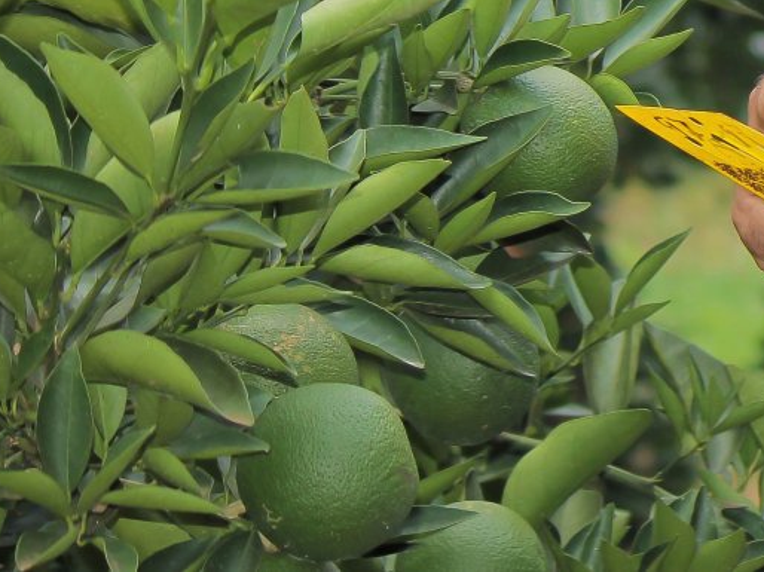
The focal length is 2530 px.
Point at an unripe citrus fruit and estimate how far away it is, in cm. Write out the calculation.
Pixel: (329, 471)
Edges: (293, 553), (364, 390)
Size in pixels = sqrt((364 - 293)^2 + (553 - 390)^2) = 178 px
Physical size: about 6.7 cm
Distance = focal length * physical size / size in pixels = 2530 * 6.7 / 178 = 95.2 cm
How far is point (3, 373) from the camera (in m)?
0.902
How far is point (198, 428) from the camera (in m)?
0.943
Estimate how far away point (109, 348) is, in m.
0.899
